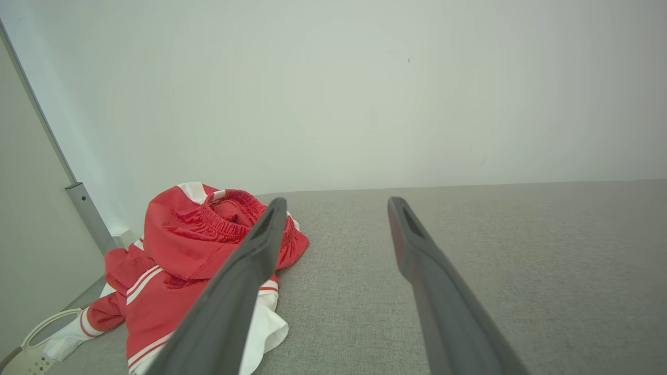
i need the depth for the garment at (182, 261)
266 mm.
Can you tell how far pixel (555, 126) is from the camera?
That's 588 mm.
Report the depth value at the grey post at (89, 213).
806 mm, roughly.
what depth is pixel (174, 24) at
The camera is 608 mm from pixel (174, 24).
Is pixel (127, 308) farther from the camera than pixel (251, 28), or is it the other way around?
Pixel (251, 28) is the more distant one.
